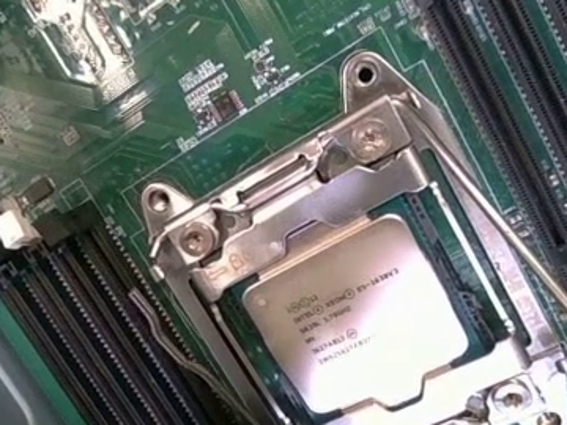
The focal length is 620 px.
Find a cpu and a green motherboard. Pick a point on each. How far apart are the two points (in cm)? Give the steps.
Cpu: at (359, 315), depth ≈ 14.6 cm
Green motherboard: at (226, 82), depth ≈ 14.4 cm
Offset in the image plane ≈ 6.3 cm
Depth offset = 14.6 - 14.4 = 0.2 cm
Distance = √(offset in the image plane² + depth offset²) = √(6.3² + 0.2²) = 6.3 cm
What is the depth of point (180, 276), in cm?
15.8
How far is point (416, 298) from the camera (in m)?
0.142
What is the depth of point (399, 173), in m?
0.133
